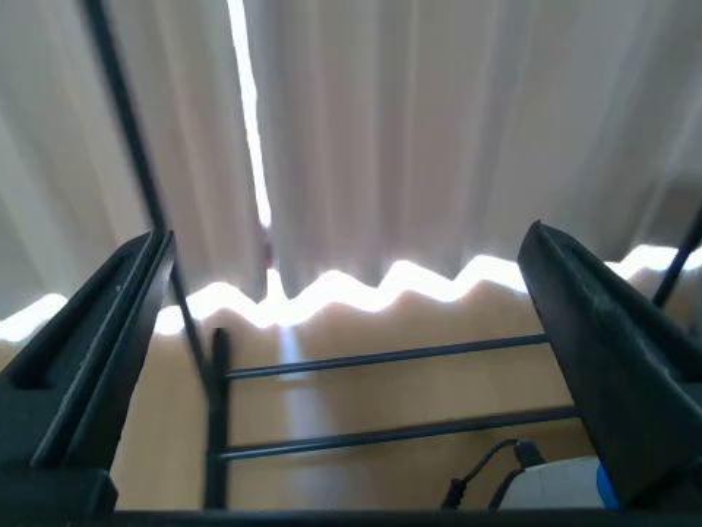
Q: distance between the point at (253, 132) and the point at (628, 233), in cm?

About 81.4 cm, straight-line.

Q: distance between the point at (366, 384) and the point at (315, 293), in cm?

About 25.0 cm, straight-line.

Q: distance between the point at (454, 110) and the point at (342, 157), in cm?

About 20.3 cm, straight-line.

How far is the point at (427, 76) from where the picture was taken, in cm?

Approximately 78.4 cm.

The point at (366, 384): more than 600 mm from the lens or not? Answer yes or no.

yes

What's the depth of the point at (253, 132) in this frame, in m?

About 0.798 m from the camera.

